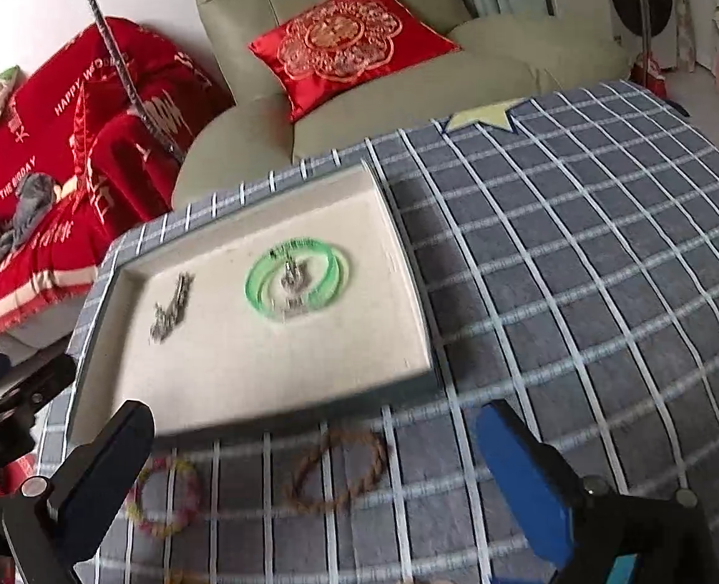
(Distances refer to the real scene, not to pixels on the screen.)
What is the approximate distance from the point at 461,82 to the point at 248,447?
26.63 inches

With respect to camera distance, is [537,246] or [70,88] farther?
[70,88]

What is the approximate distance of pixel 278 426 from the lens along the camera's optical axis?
21.9 cm

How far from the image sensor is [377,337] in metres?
0.25

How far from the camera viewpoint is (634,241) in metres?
0.23

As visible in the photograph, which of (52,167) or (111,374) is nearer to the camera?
(111,374)

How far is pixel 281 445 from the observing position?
223 mm

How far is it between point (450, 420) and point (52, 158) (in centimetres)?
171.7

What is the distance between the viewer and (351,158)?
0.40 meters

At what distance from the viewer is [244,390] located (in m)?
0.25

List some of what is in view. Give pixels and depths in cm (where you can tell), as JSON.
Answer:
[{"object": "multicoloured bead bracelet", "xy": [163, 495]}, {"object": "cream tray", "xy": [261, 374], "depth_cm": 25.8}, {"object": "brown rope bracelet", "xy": [335, 471]}, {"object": "green bangle", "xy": [300, 276]}, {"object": "silver ornate hairpin", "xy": [172, 308], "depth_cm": 32.7}, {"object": "grey-blue checked cloth", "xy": [605, 276], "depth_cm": 22.3}]

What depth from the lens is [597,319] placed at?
0.21 m

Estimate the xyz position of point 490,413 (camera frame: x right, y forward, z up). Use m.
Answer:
(0.039, 0.105, -0.035)

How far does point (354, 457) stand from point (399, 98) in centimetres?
63.5

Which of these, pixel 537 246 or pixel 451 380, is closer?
pixel 451 380

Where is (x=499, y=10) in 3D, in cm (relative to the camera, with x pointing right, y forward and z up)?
(45.9, 88.5, 85.1)

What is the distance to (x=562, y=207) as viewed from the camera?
10.60 inches

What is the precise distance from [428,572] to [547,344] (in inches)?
5.68
